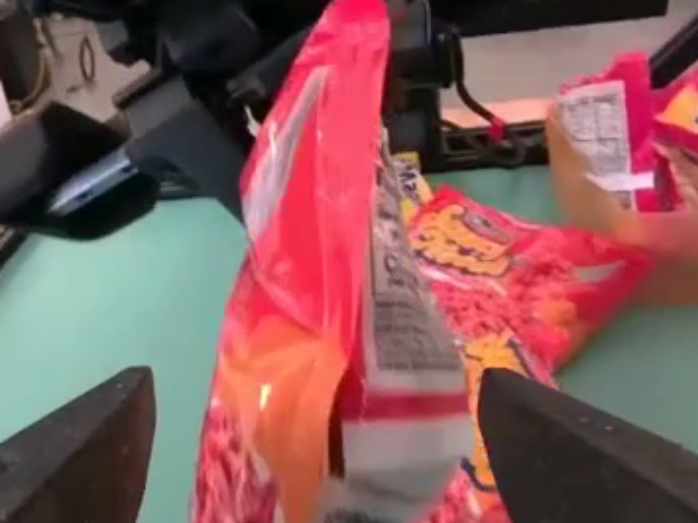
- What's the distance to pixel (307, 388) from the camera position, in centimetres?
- approx. 9.8 centimetres
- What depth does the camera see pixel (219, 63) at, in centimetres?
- approx. 17.4 centimetres
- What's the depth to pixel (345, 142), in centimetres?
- approx. 11.0 centimetres
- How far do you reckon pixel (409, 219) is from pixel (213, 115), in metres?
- approx. 0.314 metres
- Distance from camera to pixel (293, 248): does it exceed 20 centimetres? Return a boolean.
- false
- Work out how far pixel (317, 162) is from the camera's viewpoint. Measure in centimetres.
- approx. 11.2 centimetres
